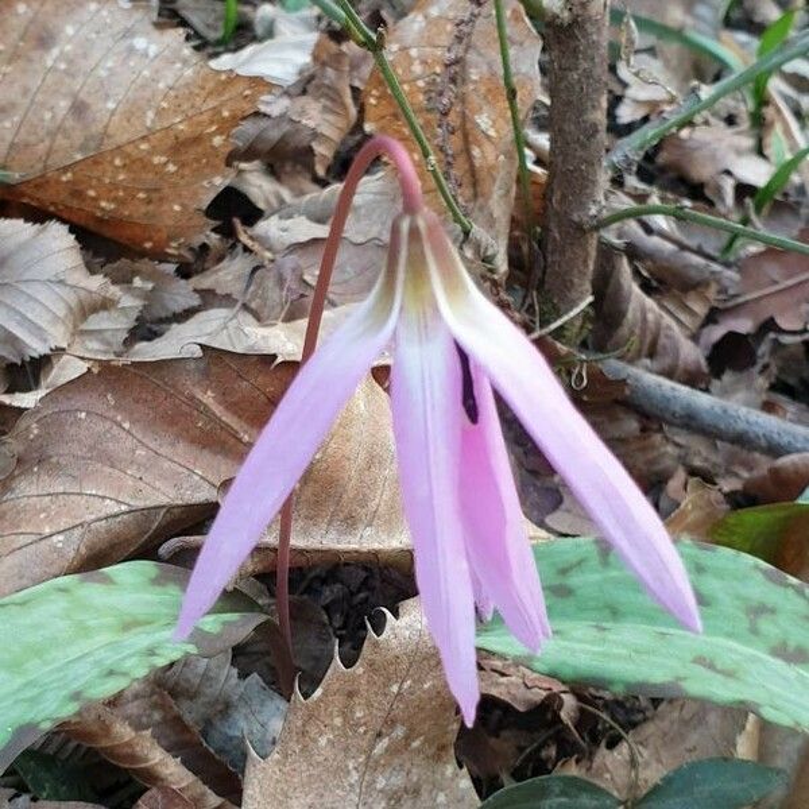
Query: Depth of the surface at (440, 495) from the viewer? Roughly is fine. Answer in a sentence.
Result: The depth is 15 cm.
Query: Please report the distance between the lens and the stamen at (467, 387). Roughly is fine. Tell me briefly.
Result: Roughly 16 cm from the viewpoint.
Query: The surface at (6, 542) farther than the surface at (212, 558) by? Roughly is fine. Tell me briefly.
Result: Looks like 7 cm.
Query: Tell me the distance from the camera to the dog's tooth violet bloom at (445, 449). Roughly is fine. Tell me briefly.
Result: About 16 cm from the camera.
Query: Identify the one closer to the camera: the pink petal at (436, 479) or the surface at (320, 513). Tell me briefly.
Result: The pink petal at (436, 479), I think.
